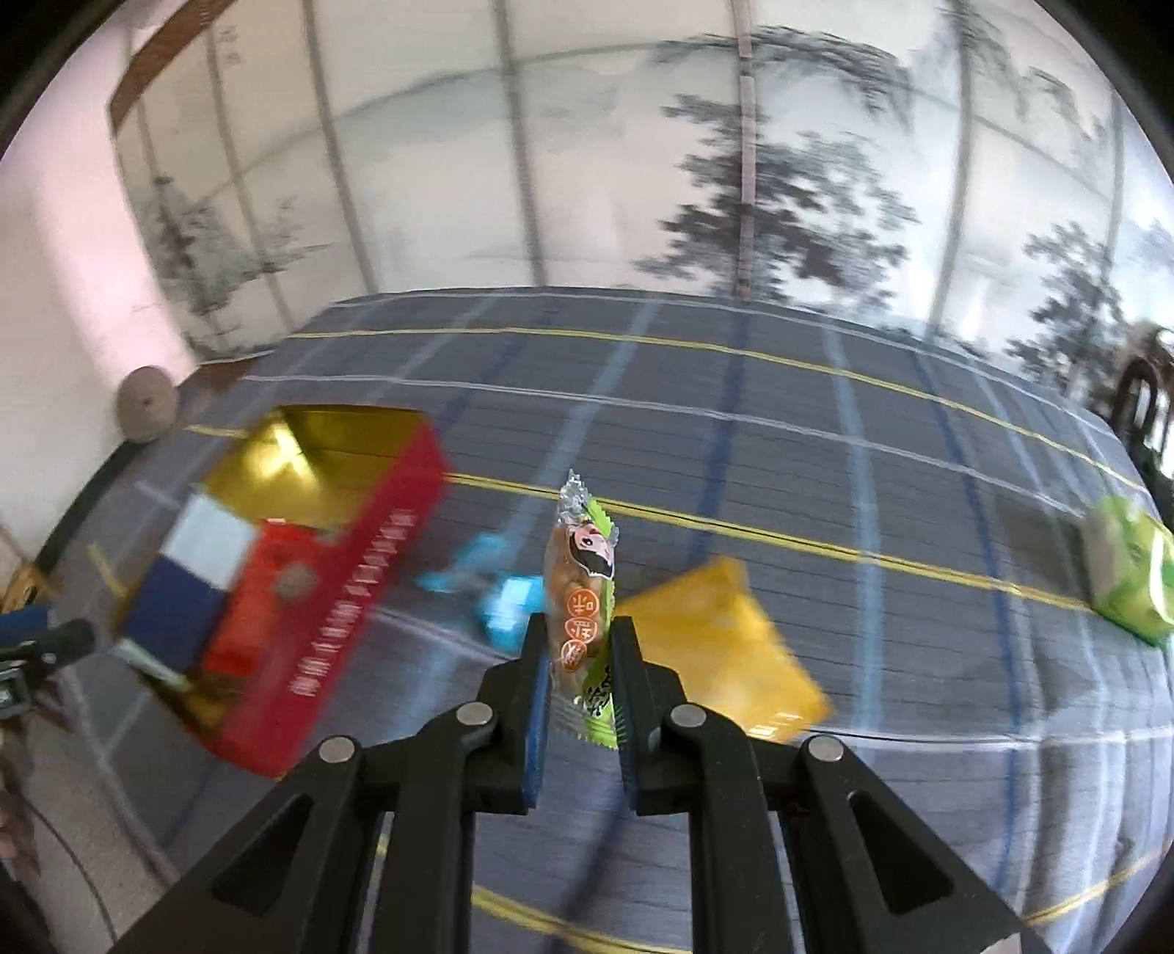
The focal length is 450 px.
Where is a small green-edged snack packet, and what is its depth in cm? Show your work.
Position in the image: (584, 580)
Edges: (545, 608), (614, 609)
Size in pixels = √((614 − 545)² + (609 − 608)²) = 69 px
Real size ≈ 1.8 cm
Distance = focal length × real size ÷ size in pixels = 450 × 1.8 ÷ 69 = 11.7 cm
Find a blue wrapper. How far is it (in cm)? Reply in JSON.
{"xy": [495, 599], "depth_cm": 20.5}
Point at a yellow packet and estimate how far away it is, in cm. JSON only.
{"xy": [726, 646], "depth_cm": 18.1}
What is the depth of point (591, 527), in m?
0.130
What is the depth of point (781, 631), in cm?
20.0
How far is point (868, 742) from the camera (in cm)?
15.4
